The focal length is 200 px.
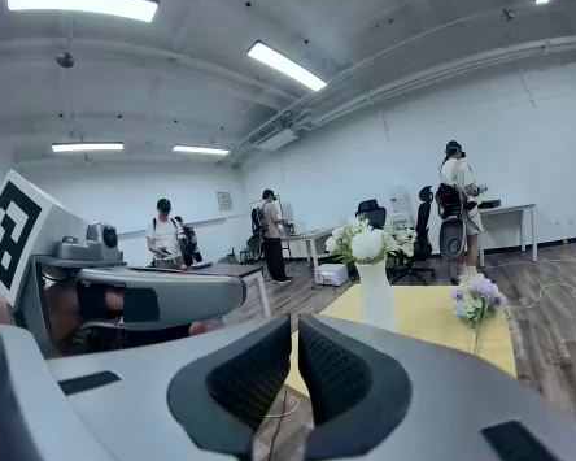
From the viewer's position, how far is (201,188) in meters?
5.448

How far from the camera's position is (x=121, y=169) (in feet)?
12.916

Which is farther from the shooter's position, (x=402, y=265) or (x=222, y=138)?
(x=222, y=138)

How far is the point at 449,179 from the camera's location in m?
1.765

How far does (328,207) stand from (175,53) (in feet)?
12.942

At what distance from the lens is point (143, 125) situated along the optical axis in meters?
3.286

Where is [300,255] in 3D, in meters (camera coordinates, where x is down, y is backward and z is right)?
(0.651, -5.147, 0.322)

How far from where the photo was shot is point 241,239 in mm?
6279

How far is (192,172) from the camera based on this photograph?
5.271 m

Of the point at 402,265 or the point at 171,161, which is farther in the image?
the point at 171,161

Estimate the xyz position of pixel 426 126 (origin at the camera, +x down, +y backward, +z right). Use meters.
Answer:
(-1.773, -2.717, 2.398)

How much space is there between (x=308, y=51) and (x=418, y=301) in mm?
3814

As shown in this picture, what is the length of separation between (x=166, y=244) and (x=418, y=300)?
261.8 centimetres

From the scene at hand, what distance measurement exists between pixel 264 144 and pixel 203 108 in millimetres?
1631

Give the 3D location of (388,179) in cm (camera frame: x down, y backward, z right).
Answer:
(-93.1, -336.0, 188.1)

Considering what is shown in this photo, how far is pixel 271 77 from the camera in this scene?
3078 millimetres

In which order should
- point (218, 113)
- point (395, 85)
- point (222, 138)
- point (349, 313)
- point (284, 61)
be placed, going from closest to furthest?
point (349, 313), point (284, 61), point (395, 85), point (218, 113), point (222, 138)

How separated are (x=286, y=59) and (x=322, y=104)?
216.1 centimetres

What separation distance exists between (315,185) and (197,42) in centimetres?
357.4

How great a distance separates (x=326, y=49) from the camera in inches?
101.35

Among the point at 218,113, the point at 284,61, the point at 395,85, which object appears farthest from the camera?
the point at 218,113

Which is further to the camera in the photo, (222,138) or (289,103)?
(222,138)

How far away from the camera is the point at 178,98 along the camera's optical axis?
2925 millimetres
